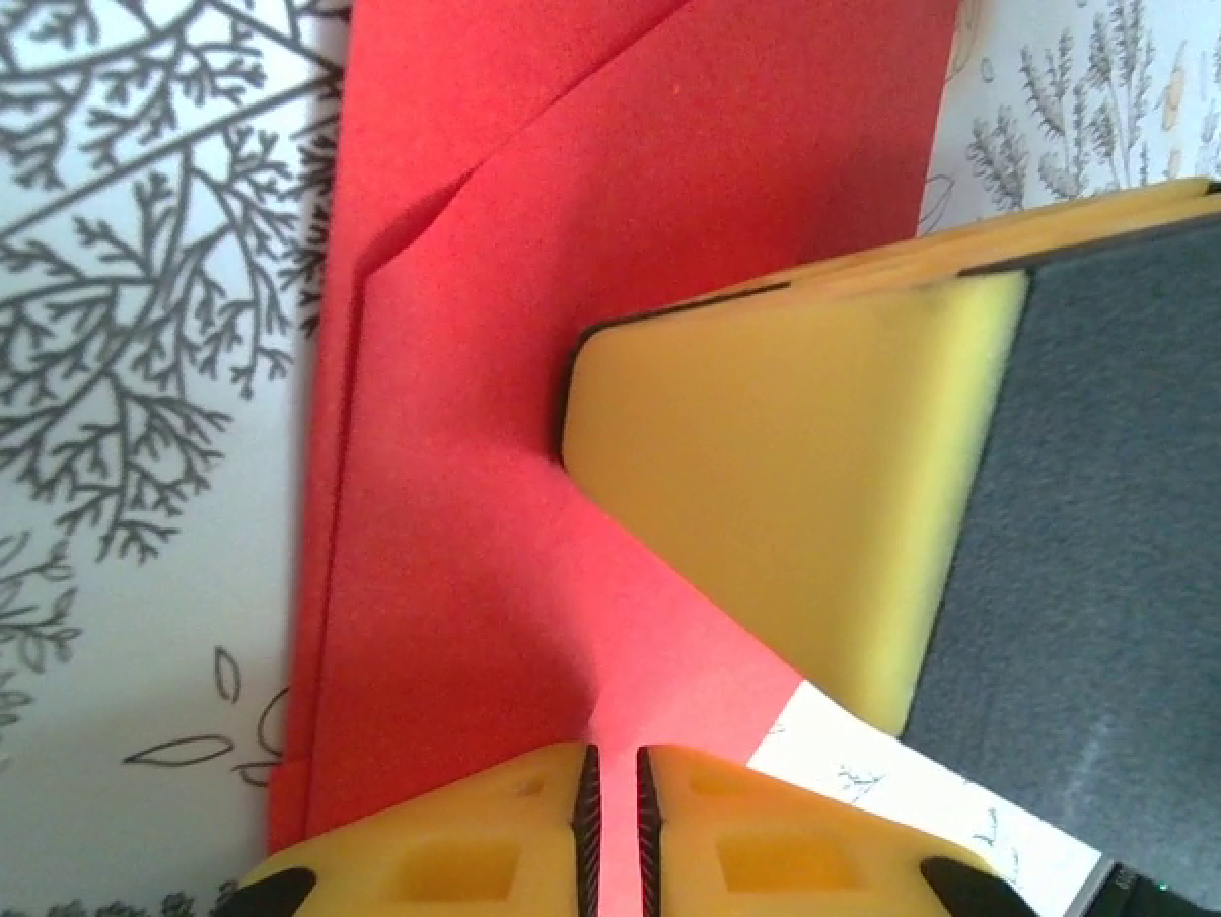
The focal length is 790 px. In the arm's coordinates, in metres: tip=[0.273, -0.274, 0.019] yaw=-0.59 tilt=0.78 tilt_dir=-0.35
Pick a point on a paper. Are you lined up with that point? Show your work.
Paper: pixel (457, 467)
Spot straight below the gripper: (591, 760)
Gap right in the picture ≈ -0.016 m
Gap up in the picture ≈ 0.041 m
Picture right, in the arm's axes = (cos(yaw), sin(yaw)) = (cos(-0.59), sin(-0.59)) = (0.831, -0.556)
Picture up, in the arm's axes = (-sin(yaw), cos(yaw)) = (0.556, 0.831)
Move = gap right * picture right + gap up * picture up = -0.016 * (0.831, -0.556) + 0.041 * (0.556, 0.831) = (0.010, 0.043) m
Target = tip + move = (0.273, -0.274) + (0.010, 0.043) = (0.283, -0.231) m
Distance to move = sqrt(0.010^2 + 0.043^2) = 0.044 m
Lined up (within 0.02 m)? 0.044 >= 0.02, so no
